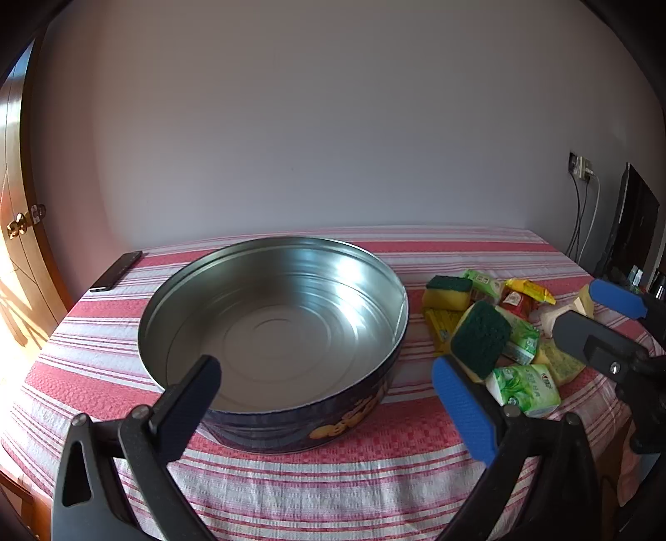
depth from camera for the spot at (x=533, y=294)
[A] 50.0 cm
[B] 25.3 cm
B
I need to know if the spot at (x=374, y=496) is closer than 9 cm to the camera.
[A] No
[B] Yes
A
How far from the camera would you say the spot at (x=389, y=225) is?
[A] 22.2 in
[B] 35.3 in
A
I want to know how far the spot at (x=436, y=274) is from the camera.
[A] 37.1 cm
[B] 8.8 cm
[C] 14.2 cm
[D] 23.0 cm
A
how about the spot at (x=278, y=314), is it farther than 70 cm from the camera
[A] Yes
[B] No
B
